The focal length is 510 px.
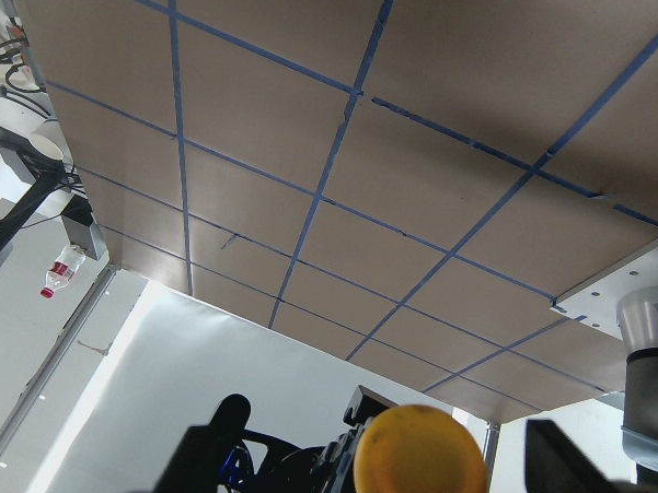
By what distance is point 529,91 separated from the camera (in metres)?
0.541

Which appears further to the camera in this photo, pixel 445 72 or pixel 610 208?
pixel 610 208

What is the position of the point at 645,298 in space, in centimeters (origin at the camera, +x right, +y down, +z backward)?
(45.1, 7.5, -72.3)

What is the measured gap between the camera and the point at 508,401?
131.6 centimetres

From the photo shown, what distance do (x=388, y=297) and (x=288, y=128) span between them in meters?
0.466

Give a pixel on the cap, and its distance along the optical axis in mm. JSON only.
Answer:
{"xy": [47, 293], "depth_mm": 1391}

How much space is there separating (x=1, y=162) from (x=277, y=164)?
867mm

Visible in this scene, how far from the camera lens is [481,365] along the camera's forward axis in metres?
1.182

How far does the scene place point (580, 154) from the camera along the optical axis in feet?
1.931

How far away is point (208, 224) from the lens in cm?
104.1

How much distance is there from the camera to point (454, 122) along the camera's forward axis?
0.611 meters

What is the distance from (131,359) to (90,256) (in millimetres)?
1016

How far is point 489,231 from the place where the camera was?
75.8 centimetres

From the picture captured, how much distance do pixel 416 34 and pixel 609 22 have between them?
0.583 ft

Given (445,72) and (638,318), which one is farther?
(638,318)

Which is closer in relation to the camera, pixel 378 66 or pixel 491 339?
pixel 378 66

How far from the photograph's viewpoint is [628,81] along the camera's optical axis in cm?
49.5

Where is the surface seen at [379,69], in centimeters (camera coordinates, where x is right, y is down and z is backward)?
(5.7, -20.2, -58.2)
